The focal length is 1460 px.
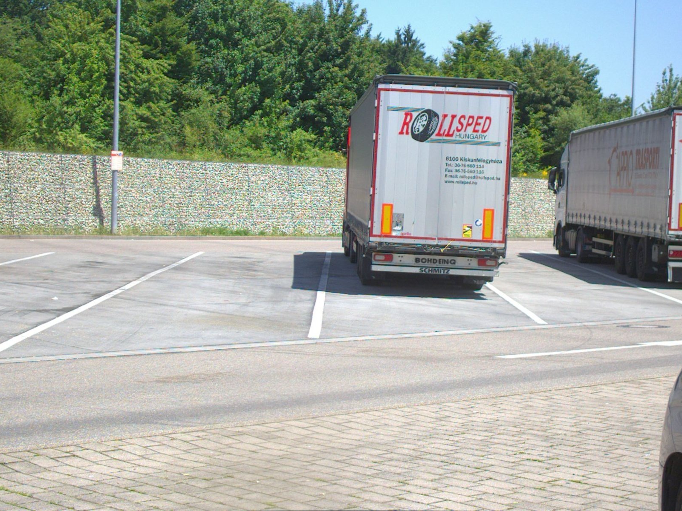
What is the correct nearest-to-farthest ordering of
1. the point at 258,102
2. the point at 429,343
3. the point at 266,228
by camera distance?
the point at 429,343 < the point at 266,228 < the point at 258,102

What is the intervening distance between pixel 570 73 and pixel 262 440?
6421 centimetres

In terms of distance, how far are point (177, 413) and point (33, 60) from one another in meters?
43.7

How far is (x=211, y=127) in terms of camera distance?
54.3 meters

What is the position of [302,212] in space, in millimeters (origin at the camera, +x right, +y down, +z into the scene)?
(-1438, -1590, 54491)

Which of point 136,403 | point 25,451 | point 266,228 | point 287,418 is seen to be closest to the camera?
point 25,451

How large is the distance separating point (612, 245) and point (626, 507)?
35.7 m

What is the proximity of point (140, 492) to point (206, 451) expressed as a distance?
1.11m

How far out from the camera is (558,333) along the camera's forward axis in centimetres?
2038

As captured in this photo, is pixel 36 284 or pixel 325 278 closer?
pixel 36 284

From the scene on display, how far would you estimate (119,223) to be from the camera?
4842cm

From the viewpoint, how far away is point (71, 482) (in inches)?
300

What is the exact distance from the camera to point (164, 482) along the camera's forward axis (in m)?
7.66

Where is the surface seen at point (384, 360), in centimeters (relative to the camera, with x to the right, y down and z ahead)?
(48, 114, 1593)

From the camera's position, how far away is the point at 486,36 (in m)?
69.8

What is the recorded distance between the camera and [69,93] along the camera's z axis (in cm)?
5048

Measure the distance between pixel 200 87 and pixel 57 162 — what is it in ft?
30.8

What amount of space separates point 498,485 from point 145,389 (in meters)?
5.58

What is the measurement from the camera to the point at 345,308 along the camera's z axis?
23.5 meters

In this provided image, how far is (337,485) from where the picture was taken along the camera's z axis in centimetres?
774

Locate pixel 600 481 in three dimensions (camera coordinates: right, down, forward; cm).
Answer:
(144, 124, 806)

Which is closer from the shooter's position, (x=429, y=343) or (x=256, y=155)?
(x=429, y=343)

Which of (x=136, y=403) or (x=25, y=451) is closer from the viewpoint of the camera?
(x=25, y=451)
